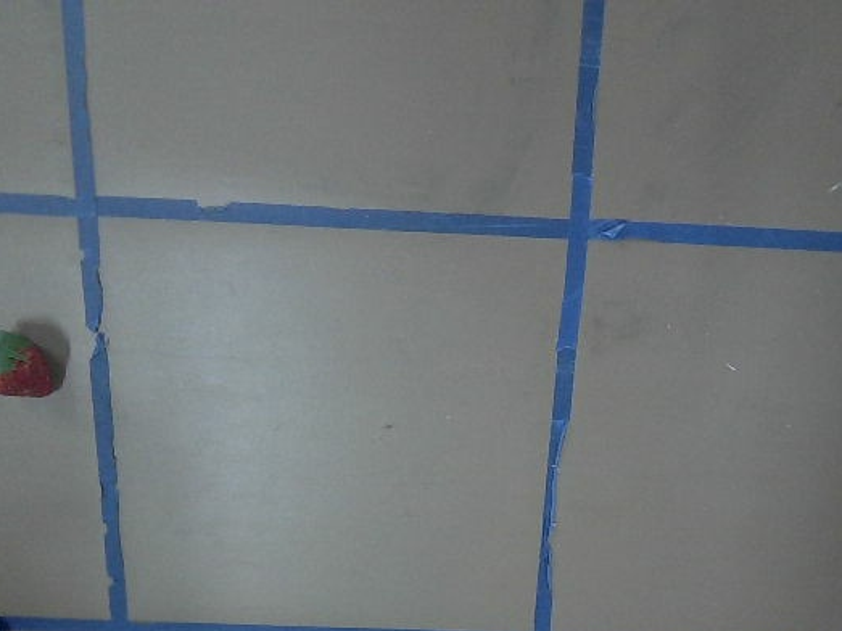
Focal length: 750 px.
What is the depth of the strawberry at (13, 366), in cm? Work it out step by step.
Physical size ≈ 3.0 cm
Edges: (13, 334), (13, 395)
Apparent size = 395 - 334 = 61 px
Distance = focal length * physical size / apparent size = 750 * 3.0 / 61 = 36.9 cm
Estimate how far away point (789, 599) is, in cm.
43.3
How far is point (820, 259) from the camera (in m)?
0.380
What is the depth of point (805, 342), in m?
0.392
